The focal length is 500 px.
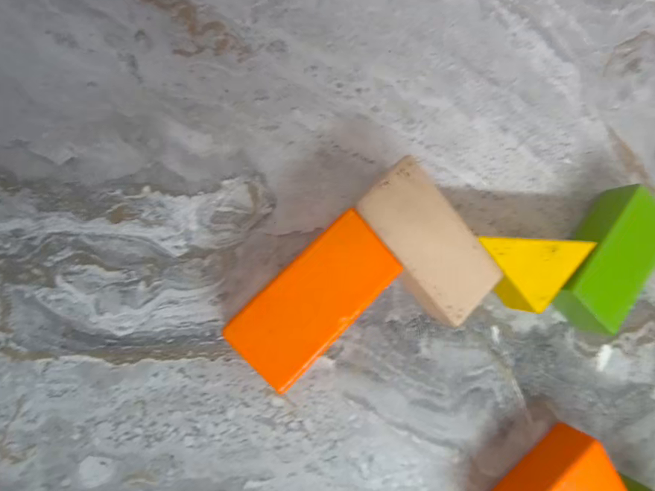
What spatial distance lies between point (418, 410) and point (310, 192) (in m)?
0.097

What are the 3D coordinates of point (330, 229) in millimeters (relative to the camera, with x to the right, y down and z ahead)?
(3, -5, 184)

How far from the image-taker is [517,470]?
21.2cm

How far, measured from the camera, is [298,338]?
7.10 inches

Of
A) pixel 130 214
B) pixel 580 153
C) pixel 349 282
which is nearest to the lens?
pixel 349 282

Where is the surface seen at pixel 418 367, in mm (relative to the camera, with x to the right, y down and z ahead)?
(40, 49, 213)

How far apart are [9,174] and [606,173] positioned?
0.800 ft

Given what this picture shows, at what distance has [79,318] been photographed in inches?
7.90

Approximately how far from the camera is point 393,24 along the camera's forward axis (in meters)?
0.216

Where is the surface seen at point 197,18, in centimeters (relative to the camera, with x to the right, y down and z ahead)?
(-4.6, -8.2, 20.8)

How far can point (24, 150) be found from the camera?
0.201m

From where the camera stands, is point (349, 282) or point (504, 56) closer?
point (349, 282)

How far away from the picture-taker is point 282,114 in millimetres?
210

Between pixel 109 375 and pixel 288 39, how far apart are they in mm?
134

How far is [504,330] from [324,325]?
3.50 inches

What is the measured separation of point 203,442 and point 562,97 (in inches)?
8.20

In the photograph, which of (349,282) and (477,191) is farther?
(477,191)

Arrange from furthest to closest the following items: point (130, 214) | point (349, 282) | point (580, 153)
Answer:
point (580, 153) → point (130, 214) → point (349, 282)

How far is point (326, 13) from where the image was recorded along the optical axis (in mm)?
213

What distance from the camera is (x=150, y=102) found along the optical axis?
0.205m

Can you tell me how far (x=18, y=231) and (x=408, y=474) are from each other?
16.5 centimetres

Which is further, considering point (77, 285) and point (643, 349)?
point (643, 349)

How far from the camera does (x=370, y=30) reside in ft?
0.706
